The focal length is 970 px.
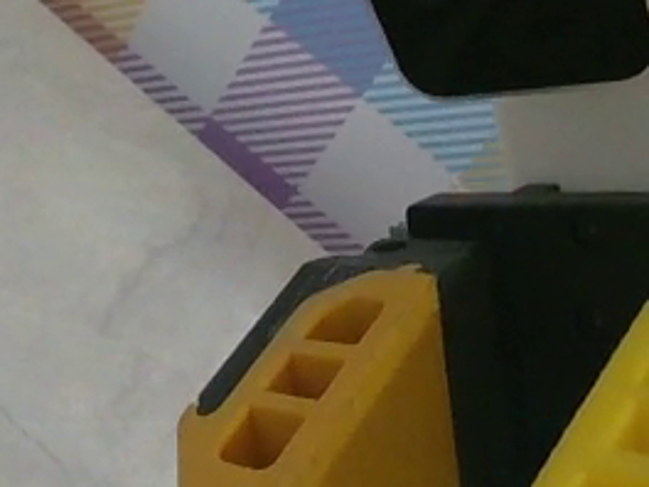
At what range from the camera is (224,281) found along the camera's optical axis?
0.580 meters

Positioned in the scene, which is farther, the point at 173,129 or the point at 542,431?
the point at 173,129

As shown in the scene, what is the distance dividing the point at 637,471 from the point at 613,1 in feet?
0.208

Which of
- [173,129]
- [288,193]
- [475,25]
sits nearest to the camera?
[475,25]

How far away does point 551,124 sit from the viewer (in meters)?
0.155

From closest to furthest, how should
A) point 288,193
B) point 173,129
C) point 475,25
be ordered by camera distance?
1. point 475,25
2. point 173,129
3. point 288,193

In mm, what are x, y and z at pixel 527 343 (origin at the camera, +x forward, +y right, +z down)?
(157, 33, 16)

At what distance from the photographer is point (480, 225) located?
0.510 feet

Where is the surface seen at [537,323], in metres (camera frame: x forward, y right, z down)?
(0.155, 0.034, 0.013)

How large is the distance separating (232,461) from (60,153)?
489mm

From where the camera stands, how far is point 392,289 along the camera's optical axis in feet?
0.466

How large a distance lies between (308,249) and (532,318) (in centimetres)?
50.6

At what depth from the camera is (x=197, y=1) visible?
2.368ft

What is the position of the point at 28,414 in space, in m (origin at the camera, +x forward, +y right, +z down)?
(0.428, -0.135, 0.078)

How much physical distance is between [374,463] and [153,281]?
1.407ft

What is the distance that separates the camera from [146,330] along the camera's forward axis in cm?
51.2

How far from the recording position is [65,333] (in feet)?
1.568

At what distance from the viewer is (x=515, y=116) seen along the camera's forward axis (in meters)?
0.157

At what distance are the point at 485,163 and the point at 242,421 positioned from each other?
567 millimetres

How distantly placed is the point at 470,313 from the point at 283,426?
38mm

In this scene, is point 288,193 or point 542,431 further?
point 288,193

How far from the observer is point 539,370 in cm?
15.8

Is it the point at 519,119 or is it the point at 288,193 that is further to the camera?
the point at 288,193
